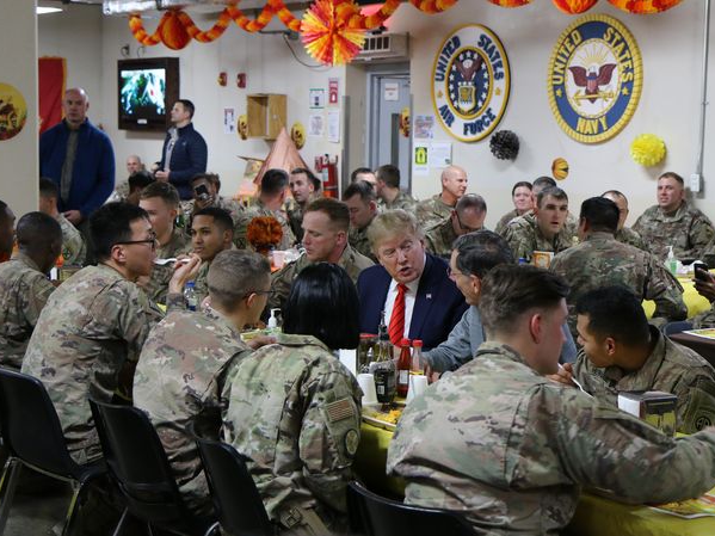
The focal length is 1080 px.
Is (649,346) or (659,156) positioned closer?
(649,346)

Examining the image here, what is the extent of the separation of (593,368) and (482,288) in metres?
1.22

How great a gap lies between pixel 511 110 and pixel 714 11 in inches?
99.8

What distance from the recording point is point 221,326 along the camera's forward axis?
12.6 feet

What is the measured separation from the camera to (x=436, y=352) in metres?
4.87

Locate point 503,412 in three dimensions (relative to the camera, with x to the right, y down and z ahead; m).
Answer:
(0.35, 0.35, 2.62)

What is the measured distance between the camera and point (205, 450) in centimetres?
330

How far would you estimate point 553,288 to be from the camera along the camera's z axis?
2.83m

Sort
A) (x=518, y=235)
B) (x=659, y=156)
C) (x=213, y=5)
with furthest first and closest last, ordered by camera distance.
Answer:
(x=213, y=5)
(x=659, y=156)
(x=518, y=235)

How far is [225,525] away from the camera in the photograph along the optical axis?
11.2ft

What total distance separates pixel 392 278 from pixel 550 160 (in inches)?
245

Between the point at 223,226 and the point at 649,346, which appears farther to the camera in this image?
the point at 223,226

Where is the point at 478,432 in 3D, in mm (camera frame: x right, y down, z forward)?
(294, 402, 2646)

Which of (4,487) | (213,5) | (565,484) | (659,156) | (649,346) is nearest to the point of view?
(565,484)

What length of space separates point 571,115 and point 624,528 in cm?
871

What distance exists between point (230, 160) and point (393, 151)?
9.04 ft

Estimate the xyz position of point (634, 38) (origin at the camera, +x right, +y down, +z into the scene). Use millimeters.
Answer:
(2669, -2209, 10445)

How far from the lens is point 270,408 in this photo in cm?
327

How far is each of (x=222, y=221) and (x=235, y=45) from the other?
910 cm

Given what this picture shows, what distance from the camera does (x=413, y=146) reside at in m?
13.0

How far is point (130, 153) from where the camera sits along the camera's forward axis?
55.3ft

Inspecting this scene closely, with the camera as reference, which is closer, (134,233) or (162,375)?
(162,375)

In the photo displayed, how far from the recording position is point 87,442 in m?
4.40
